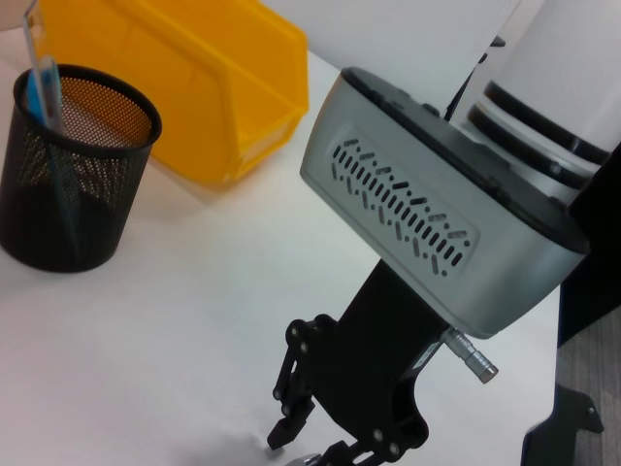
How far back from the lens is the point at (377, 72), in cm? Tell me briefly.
I'd estimate 85.2 cm.

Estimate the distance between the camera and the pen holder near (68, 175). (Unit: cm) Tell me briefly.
It's 33.6 cm away.

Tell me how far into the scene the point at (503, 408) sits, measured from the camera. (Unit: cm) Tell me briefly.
47.2 cm, roughly.

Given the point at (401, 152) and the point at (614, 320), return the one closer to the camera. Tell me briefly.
The nearer one is the point at (401, 152).

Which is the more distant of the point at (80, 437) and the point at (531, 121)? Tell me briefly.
The point at (80, 437) is further away.

